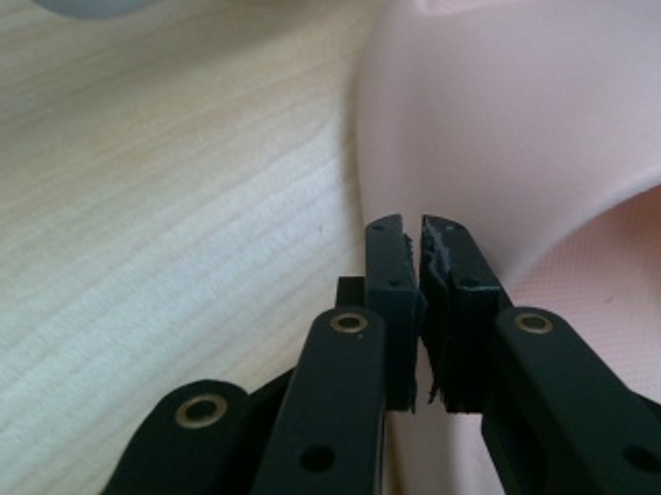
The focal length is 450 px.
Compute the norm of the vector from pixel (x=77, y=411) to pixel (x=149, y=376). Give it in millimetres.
18 millimetres
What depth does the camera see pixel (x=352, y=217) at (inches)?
5.8 inches
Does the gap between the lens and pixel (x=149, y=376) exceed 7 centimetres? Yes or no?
yes
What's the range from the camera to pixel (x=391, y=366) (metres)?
0.081 metres
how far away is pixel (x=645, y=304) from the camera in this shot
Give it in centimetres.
15.3 centimetres
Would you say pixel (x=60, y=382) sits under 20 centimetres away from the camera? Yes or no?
yes
